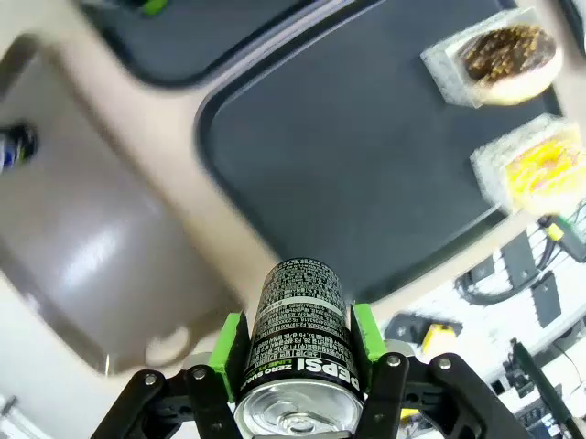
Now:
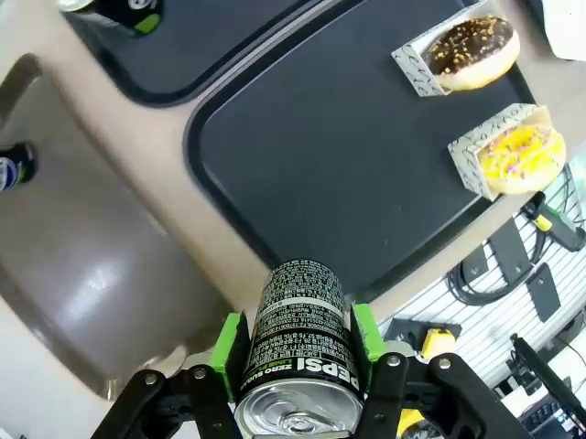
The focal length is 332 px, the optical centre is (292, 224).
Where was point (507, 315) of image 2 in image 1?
[509, 318]
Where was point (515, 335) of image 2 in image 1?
[514, 339]
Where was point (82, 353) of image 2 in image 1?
[81, 330]
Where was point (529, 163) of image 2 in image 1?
[557, 183]
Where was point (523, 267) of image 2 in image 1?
[529, 272]
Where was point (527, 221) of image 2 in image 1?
[539, 228]
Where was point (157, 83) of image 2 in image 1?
[166, 63]
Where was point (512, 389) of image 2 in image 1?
[504, 389]
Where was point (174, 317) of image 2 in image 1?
[174, 303]
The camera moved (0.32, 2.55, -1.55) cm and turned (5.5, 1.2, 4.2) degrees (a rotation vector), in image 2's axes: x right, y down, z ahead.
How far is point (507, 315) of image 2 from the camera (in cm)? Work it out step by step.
Match in image 1: (509, 318)
Lens distortion: too large to triangulate
Depth ≈ 57.6 cm
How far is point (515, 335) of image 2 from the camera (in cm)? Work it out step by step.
Match in image 1: (514, 339)
Lens distortion: too large to triangulate
Depth ≈ 50.1 cm
